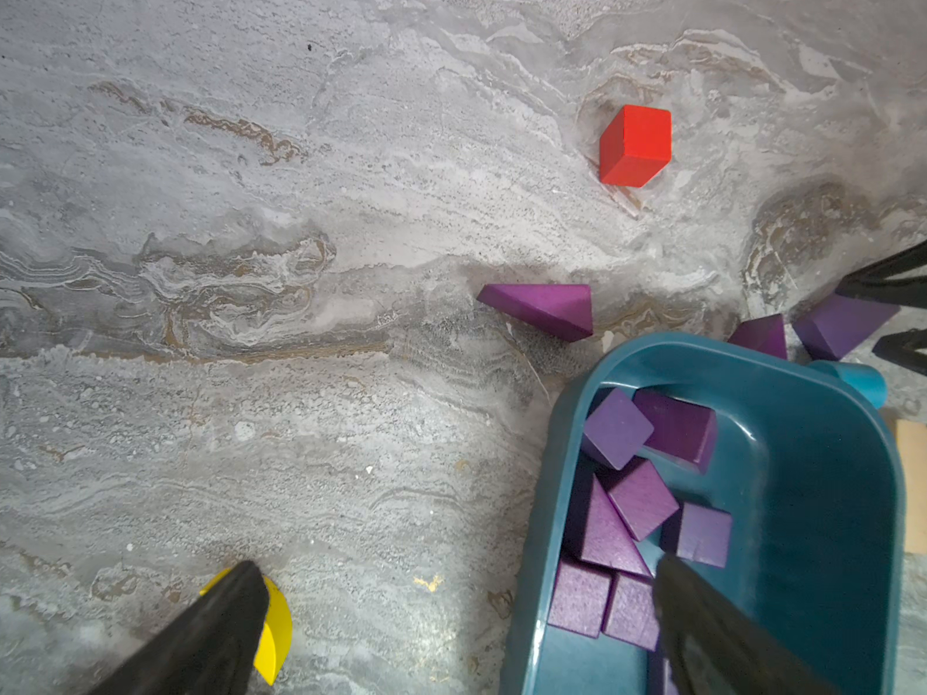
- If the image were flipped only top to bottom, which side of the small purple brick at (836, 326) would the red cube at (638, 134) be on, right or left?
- left
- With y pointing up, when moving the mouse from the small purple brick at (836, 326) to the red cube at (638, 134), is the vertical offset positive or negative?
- positive
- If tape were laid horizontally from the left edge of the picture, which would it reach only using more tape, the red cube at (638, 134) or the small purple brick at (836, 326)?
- the small purple brick
